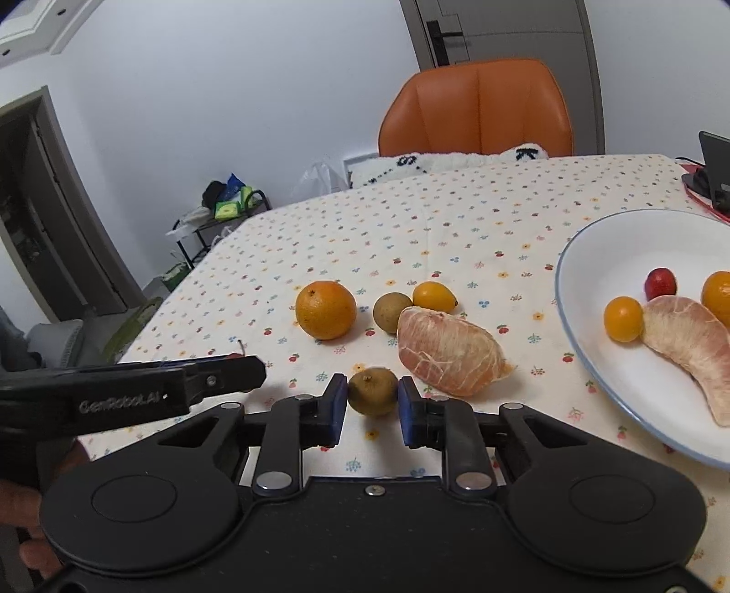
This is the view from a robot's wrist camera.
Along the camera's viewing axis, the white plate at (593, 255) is eighteen centimetres out.
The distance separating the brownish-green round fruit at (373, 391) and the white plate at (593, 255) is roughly sixteen centimetres.
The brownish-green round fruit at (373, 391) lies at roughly fourteen centimetres from the camera.
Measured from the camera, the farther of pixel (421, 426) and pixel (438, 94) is pixel (438, 94).
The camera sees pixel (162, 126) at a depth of one hundred sixty-one centimetres.
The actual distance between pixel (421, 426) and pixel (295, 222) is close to forty-one centimetres.
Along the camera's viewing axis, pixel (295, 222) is forty-six centimetres out.
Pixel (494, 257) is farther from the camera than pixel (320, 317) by four centimetres.
